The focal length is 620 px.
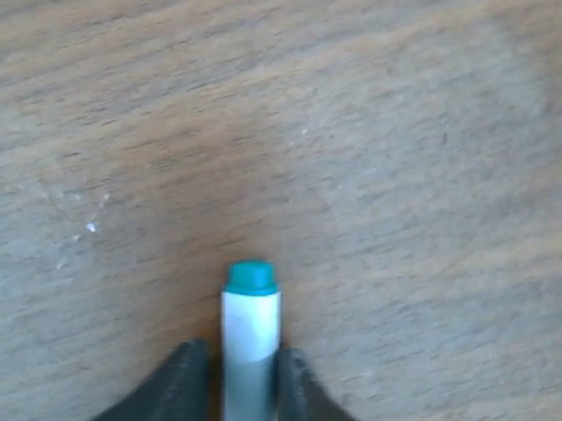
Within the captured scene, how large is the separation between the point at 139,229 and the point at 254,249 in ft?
0.091

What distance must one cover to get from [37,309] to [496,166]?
11.7cm

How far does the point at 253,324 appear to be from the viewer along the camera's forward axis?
0.458ft

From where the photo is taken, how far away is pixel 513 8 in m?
0.154

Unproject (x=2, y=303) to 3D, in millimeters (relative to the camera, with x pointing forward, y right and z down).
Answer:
(143, -66, 22)

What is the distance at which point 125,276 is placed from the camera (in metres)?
0.146

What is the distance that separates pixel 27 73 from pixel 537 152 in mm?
124

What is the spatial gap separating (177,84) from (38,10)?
1.38 inches

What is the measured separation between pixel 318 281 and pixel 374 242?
0.017 m

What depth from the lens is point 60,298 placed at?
0.144m

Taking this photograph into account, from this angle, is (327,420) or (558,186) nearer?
(327,420)

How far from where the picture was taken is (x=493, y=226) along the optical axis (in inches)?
6.12

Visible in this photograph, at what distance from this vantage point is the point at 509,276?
0.512 ft

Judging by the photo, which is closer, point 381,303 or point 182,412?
point 182,412

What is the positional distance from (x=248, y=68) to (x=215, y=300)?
0.183 ft

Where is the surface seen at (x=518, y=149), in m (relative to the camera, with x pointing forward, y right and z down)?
(0.155, 0.059, -0.015)

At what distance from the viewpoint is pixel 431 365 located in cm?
15.5

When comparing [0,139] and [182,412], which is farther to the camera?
[0,139]

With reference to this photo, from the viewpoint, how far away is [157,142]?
0.146 meters

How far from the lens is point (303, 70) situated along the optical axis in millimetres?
149

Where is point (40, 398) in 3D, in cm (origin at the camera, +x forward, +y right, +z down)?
(14.5, -5.8, 4.5)
